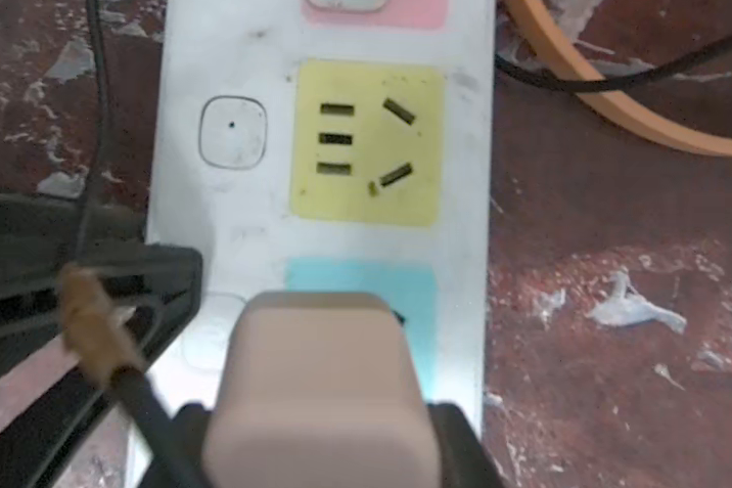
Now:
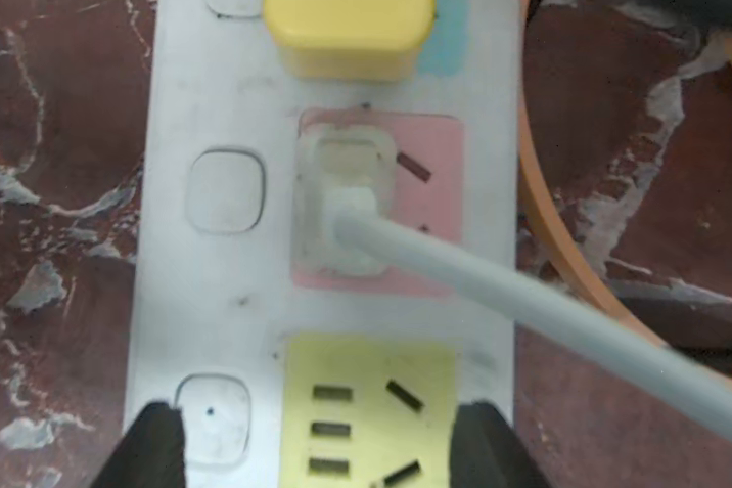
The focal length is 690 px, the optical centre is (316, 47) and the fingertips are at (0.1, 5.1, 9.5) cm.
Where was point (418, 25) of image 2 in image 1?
out of view
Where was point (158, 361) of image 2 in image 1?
[186, 90]
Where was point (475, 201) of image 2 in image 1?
out of view
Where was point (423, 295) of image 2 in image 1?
[417, 27]
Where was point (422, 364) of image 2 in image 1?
[415, 84]
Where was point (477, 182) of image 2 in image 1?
out of view
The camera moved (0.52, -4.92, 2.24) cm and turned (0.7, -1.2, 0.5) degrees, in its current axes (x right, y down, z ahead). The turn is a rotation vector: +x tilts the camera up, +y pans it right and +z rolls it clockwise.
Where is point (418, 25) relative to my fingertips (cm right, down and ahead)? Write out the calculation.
Match in image 1: out of view, so can't triangulate
Depth by eye ≈ 10.1 cm
Right of the camera = (x − centre x) × depth ÷ focal length = (418 − 316) × 10.1 ÷ 690 = 1.5 cm
Down from the camera = (y − centre y) × depth ÷ focal length = (25 − 47) × 10.1 ÷ 690 = -0.3 cm
From the fingertips = (right, down, depth) − fingertips = (1.5, -0.3, 10.1) − (0.1, 5.1, 9.5) = (1.4, -5.4, 0.6) cm
Between the fingers? no
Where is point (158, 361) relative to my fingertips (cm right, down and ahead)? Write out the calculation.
Match in image 1: (186, 90)
Lens distortion: small
Without the rotation = (186, 90) rotated by (-0.7, 1.2, -0.5) degrees = (201, 99)
Parallax in y = 99 − 361 = -262 px
Pixels from centre = 99 − 47 = 52 px
Depth = (focal length × move down − pixels from centre × move ahead) ÷ parallax = (690 × (-4.92) − 52 × 2.24) ÷ (-262) = (-3394.8 − 116.48) ÷ (-262) = -3511.28 ÷ (-262) = 13.4 cm
Right of the camera ≈ -3.1 cm
Down from the camera ≈ 5.7 cm
From the fingertips = (right, down, depth) − fingertips = (-3.1, 5.7, 13.4) − (0.1, 5.1, 9.5) = (-3.2, 0.6, 3.9) cm
Between the fingers? no
